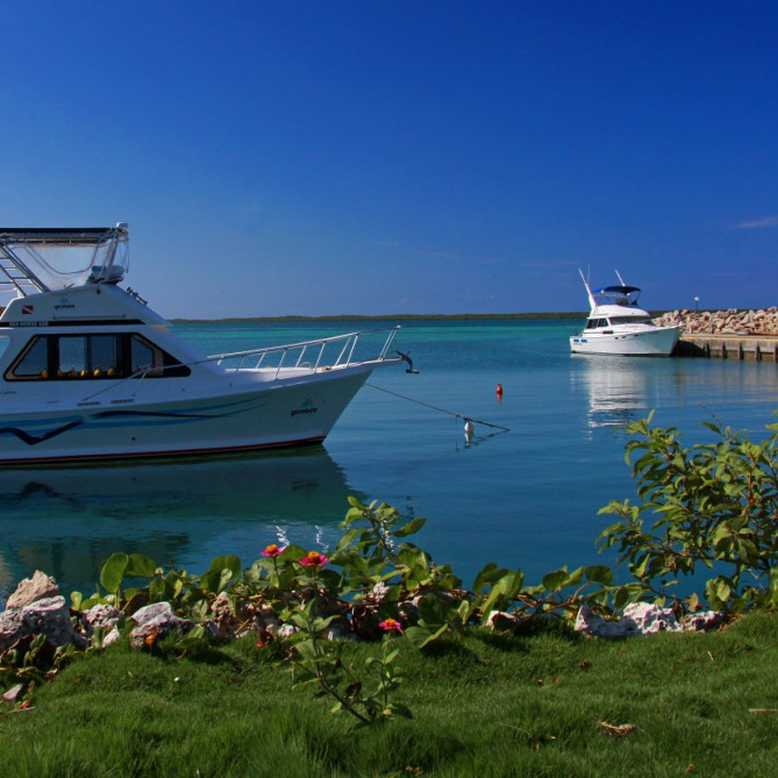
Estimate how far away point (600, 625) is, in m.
4.895
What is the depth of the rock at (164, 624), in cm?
474.6
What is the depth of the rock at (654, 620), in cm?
498.8
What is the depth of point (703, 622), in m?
4.949
